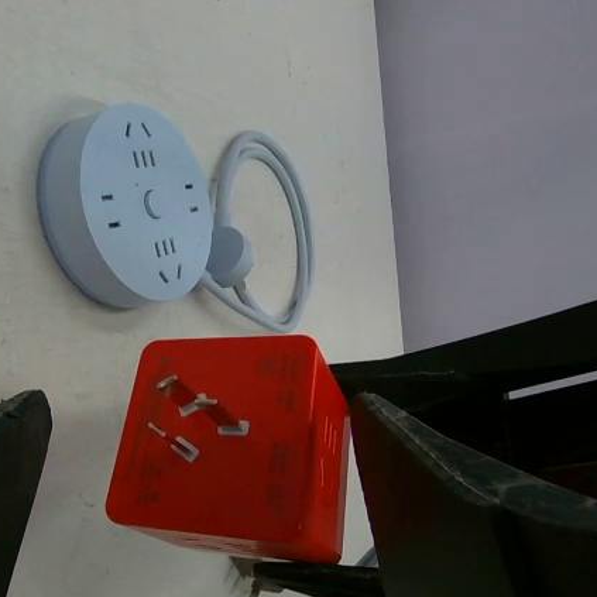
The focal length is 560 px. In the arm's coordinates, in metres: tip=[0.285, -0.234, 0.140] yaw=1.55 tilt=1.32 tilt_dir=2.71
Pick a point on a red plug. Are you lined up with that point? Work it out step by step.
Red plug: pixel (233, 457)
Where the gripper would land if lowered straight down: (120, 409)
Gap right in the image: about 0.010 m
Gap up in the image: about -0.014 m
Image right, in the arm's axes = (cos(yaw), sin(yaw)) = (cos(1.55), sin(1.55)) = (0.021, 1.000)
Image up, in the arm's axes = (-sin(yaw), cos(yaw)) = (-1.000, 0.021)
Move = gap right * image right + gap up * image up = 0.010 * (0.021, 1.000) + (-0.014) * (-1.000, 0.021) = (0.014, 0.010) m
New position = tip + move = (0.285, -0.234) + (0.014, 0.010) = (0.299, -0.224) m
Distance to move = sqrt(0.014^2 + 0.010^2) = 0.017 m
Lined up (within 0.02 m)? 0.017 < 0.02, so yes
